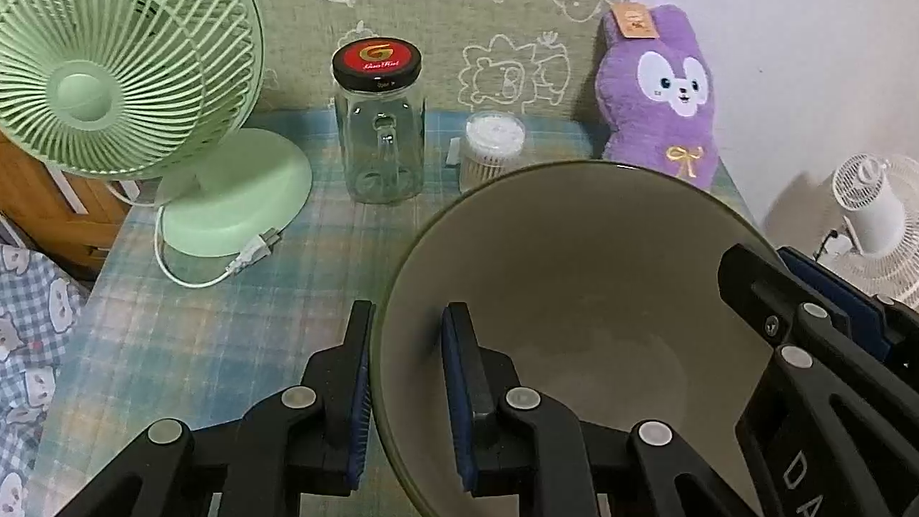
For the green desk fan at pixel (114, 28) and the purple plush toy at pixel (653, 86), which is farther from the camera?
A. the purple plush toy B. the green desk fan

A.

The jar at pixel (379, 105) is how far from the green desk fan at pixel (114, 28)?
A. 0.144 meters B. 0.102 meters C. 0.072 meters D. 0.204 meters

D.

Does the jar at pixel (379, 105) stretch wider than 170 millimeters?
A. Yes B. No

B.

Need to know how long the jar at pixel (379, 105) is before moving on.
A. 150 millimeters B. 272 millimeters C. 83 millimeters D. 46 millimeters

A.

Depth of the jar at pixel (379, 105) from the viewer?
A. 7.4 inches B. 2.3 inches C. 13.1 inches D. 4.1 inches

C.

